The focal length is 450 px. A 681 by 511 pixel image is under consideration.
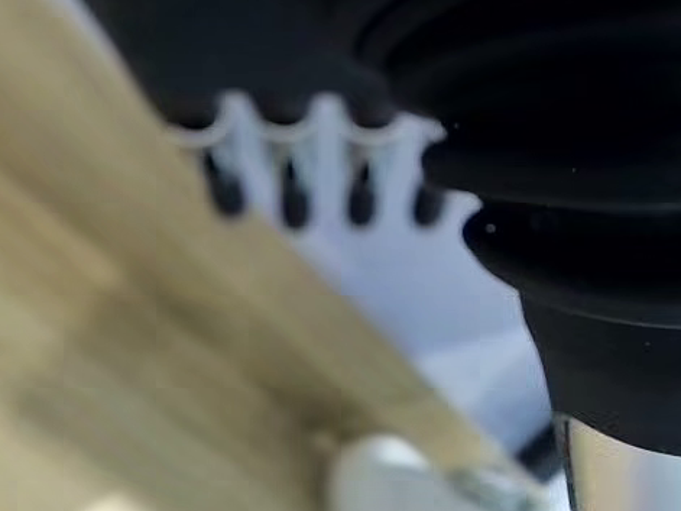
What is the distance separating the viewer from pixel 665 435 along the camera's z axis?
78 mm

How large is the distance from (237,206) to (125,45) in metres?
0.074

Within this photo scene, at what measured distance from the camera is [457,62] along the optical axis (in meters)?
0.066

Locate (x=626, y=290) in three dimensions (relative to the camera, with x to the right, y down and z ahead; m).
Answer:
(0.041, 0.005, 0.064)

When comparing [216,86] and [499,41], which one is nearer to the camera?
[499,41]

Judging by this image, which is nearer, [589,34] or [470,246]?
[589,34]

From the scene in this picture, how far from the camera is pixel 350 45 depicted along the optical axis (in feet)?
0.242

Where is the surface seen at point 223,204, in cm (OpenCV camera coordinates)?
(-4.0, -1.7, 15.7)

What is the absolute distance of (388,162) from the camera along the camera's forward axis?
5.44 inches

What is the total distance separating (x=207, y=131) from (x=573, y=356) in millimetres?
101

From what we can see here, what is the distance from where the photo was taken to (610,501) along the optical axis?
9.2cm

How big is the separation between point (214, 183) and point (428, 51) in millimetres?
90

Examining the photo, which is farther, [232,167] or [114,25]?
[232,167]

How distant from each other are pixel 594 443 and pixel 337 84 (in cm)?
9.1

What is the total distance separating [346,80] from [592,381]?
0.075 meters

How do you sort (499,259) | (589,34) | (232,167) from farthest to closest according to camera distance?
(232,167), (499,259), (589,34)

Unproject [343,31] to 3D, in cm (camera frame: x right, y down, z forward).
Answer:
(0.1, -3.4, 7.2)

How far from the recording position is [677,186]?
0.181 feet

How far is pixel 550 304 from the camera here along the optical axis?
74 mm

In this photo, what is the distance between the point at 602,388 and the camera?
0.082 metres

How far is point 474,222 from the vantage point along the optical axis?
0.285 feet

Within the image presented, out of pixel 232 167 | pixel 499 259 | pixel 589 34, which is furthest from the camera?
pixel 232 167
